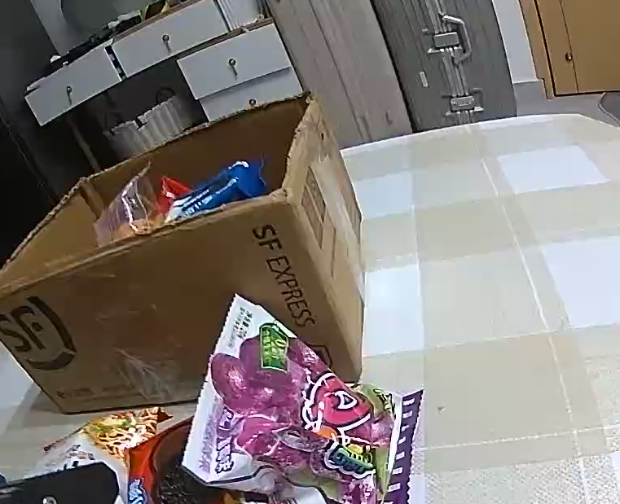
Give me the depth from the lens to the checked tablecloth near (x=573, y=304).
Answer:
about 249 millimeters
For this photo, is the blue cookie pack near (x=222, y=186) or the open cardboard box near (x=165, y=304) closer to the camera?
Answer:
the open cardboard box
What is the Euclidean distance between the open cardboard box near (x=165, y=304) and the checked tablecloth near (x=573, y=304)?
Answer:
about 215 millimeters
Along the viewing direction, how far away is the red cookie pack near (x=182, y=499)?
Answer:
about 166 millimeters
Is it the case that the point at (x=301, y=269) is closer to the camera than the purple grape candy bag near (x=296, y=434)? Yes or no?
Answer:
no
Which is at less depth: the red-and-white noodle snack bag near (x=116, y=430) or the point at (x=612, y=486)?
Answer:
the point at (x=612, y=486)
